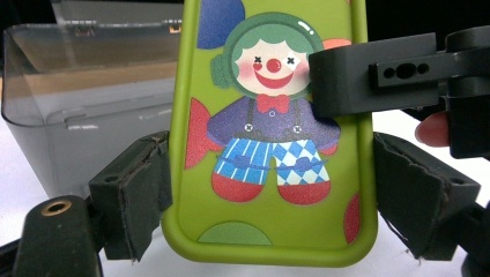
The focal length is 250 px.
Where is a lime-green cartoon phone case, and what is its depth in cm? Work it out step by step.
Location: (274, 204)
Edge pixels: (171, 133), (371, 133)
Span in the image = 371 - 171 = 200 px
Real span ≈ 6.8 cm
Depth = focal length · real span / span in the image = 250 · 6.8 / 200 = 8.5 cm
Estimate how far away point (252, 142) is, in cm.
8.7
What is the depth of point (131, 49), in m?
0.305
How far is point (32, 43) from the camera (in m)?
0.244
